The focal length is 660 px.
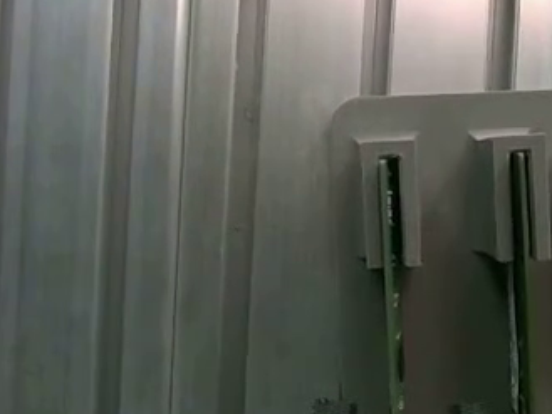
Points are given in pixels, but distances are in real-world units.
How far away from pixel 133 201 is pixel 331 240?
0.210 feet

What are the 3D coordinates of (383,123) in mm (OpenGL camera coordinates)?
(33, 26, -201)

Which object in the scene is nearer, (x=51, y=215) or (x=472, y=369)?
(x=472, y=369)

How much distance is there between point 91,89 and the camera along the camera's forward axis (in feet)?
0.71

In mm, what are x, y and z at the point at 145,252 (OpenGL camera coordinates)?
(-41, -14, -218)

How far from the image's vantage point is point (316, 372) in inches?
8.36

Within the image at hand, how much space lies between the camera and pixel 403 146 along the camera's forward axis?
0.18 metres

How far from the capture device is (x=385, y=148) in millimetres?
179

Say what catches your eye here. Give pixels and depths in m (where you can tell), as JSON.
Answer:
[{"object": "grey holder", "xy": [507, 124]}, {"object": "ram", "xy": [390, 320], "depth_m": 0.181}]

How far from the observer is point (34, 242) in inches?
8.72

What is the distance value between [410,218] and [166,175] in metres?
0.08

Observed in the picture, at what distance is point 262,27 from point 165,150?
50mm

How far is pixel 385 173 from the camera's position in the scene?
0.18m

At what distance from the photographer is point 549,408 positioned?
7.78 inches

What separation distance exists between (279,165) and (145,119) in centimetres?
4.5

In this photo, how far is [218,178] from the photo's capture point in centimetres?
21.4
